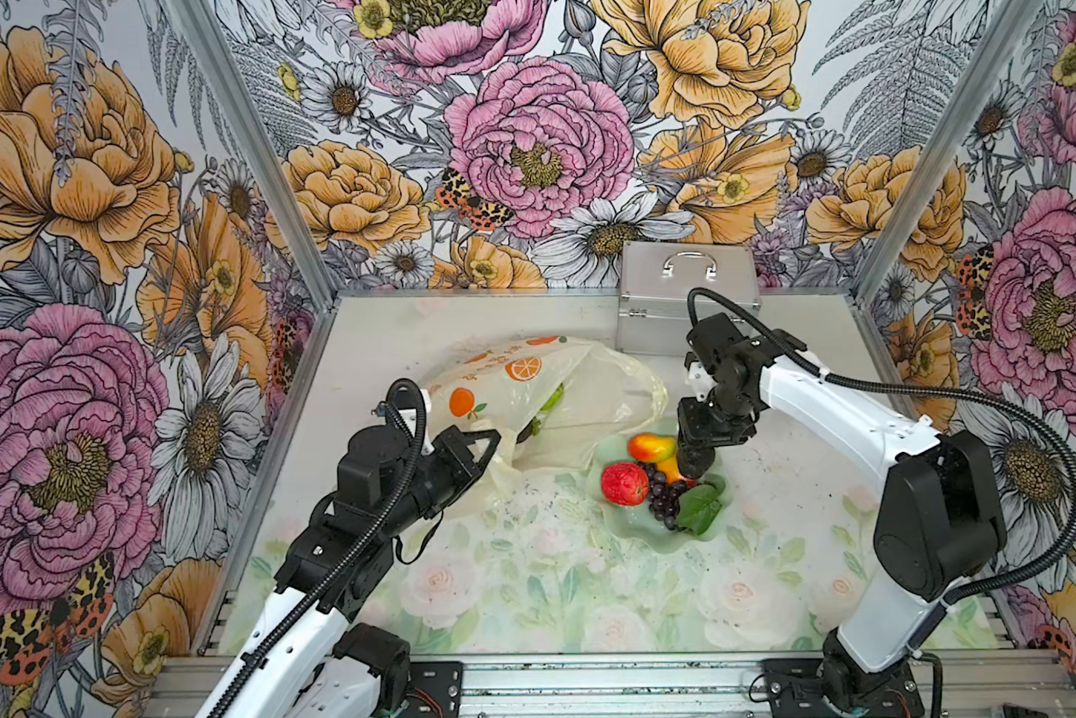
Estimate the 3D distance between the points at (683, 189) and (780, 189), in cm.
18.7
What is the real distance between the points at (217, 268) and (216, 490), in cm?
35.3
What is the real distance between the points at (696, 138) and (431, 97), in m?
0.468
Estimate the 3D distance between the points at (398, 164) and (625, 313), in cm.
50.7
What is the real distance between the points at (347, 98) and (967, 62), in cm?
102.4
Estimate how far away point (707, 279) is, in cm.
106.4
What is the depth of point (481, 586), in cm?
83.7
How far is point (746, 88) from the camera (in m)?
0.950
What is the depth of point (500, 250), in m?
1.204
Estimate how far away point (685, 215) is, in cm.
113.6
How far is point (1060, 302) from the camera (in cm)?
78.4
